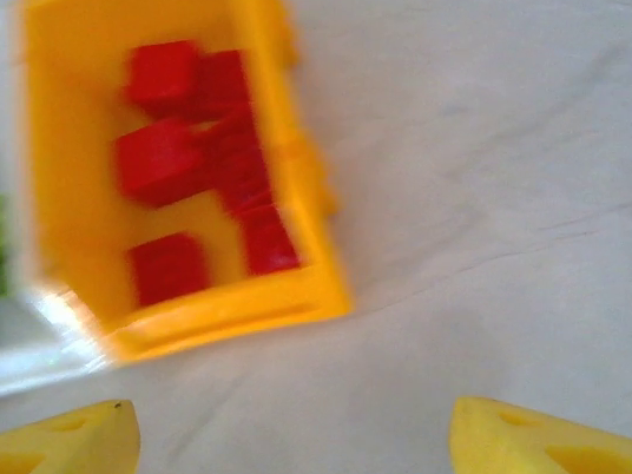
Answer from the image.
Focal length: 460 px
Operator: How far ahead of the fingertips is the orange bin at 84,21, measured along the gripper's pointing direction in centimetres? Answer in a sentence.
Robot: The forward offset of the orange bin at 84,21 from the gripper's fingertips along the tool axis is 18.6 cm.
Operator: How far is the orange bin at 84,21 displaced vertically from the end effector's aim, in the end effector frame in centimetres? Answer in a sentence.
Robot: In the end effector frame, the vertical misalignment between the approach axis and the orange bin at 84,21 is 7.3 cm up.
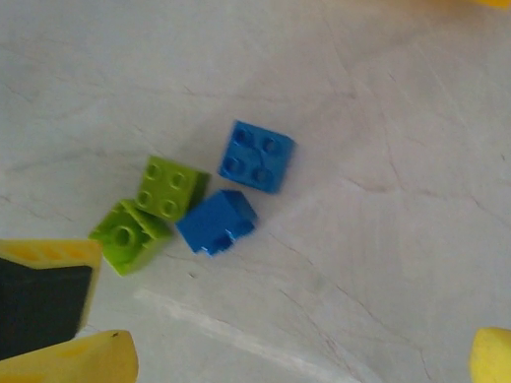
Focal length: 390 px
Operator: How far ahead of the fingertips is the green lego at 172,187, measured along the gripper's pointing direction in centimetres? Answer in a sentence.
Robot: The forward offset of the green lego at 172,187 from the gripper's fingertips along the tool axis is 12.4 cm.
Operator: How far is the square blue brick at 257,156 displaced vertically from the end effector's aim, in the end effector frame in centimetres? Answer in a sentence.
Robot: In the end effector frame, the vertical misalignment between the approach axis and the square blue brick at 257,156 is 0.5 cm up.
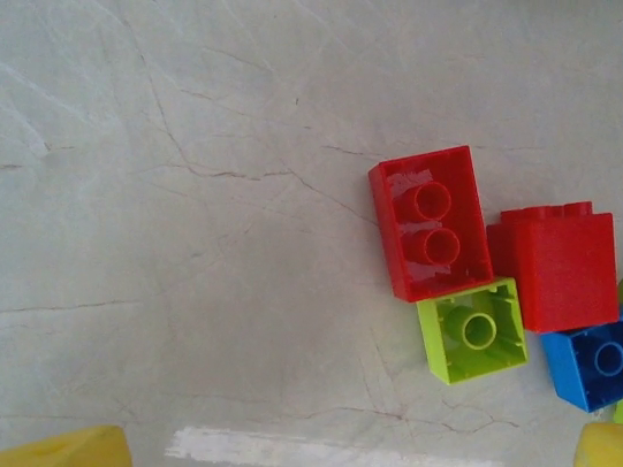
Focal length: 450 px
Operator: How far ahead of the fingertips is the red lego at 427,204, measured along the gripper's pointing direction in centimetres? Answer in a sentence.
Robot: The forward offset of the red lego at 427,204 from the gripper's fingertips along the tool axis is 8.4 cm.
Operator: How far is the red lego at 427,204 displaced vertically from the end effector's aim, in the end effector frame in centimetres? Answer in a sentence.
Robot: In the end effector frame, the vertical misalignment between the approach axis and the red lego at 427,204 is 2.6 cm up.
